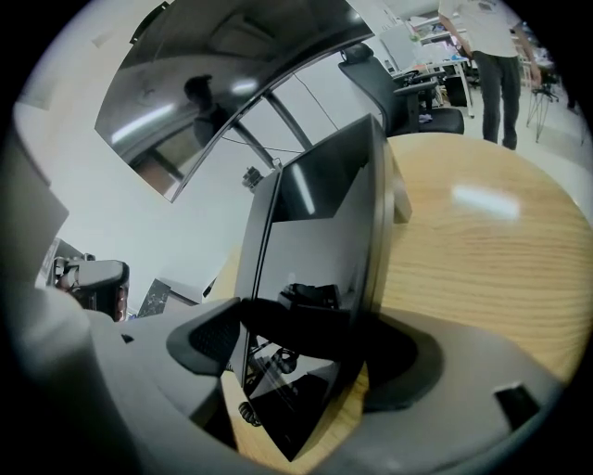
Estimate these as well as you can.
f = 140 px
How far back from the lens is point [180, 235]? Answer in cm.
78.0 cm
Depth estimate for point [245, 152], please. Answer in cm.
80.6 cm
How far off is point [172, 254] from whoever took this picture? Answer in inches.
31.3 in
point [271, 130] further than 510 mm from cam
Yes
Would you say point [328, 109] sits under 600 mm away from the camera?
No
